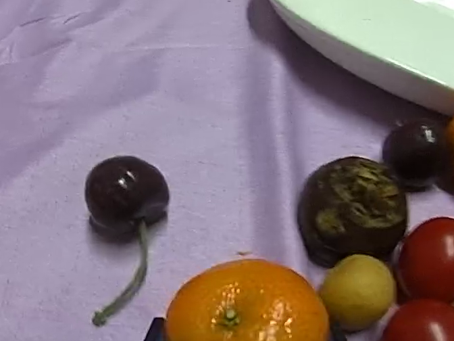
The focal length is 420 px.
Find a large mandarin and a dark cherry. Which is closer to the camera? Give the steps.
Large mandarin: pixel (246, 336), depth ≈ 9.8 cm
Dark cherry: pixel (128, 195), depth ≈ 13.5 cm
Comparison: 9.8 < 13.5
Answer: large mandarin
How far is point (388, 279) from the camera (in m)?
0.126
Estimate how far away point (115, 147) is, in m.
0.171
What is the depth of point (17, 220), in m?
0.145
